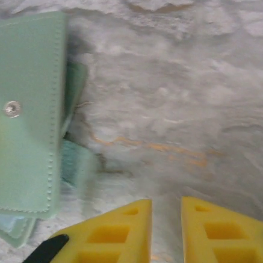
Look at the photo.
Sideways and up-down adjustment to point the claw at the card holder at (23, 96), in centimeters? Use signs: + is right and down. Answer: [-7.6, -3.1]
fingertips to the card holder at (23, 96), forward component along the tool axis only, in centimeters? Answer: 4.9
